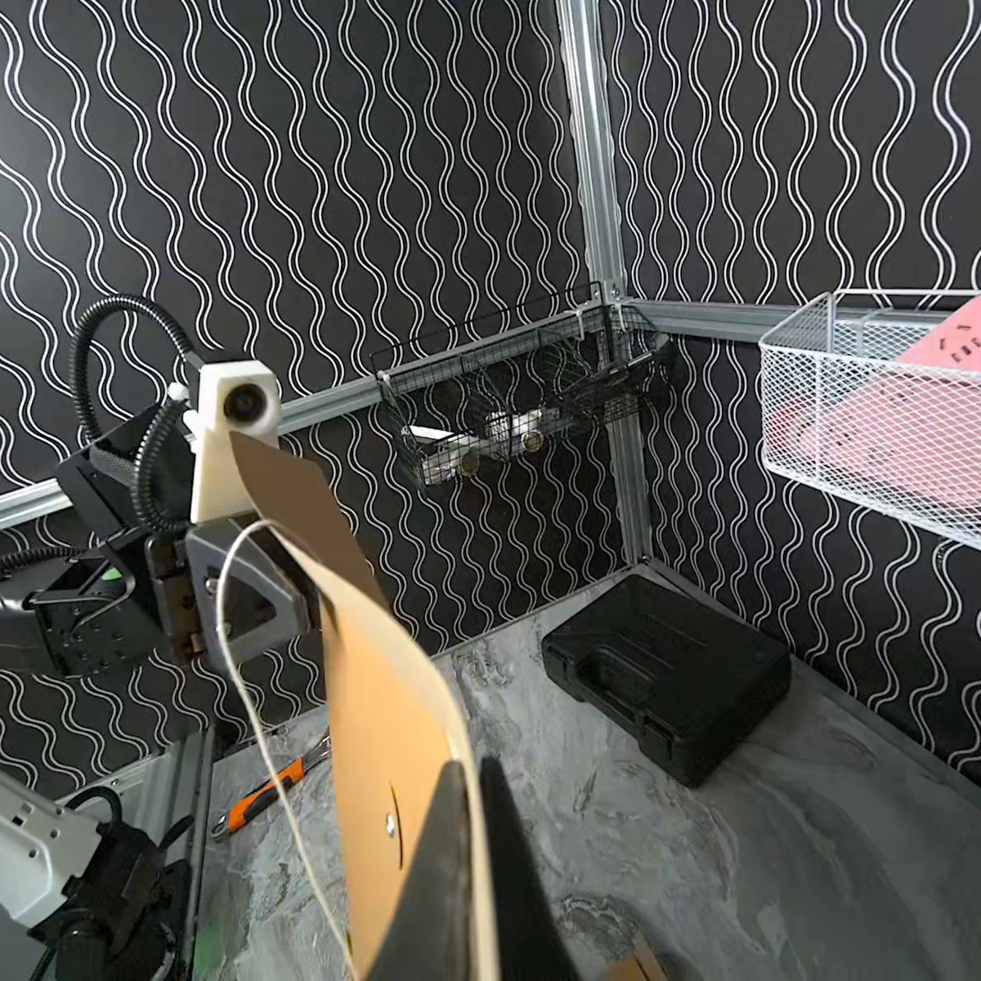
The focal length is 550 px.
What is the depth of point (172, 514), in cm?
34.1
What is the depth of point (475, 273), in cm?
75.8
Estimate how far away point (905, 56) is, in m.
0.425
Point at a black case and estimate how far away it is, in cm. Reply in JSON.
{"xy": [676, 669], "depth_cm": 62.7}
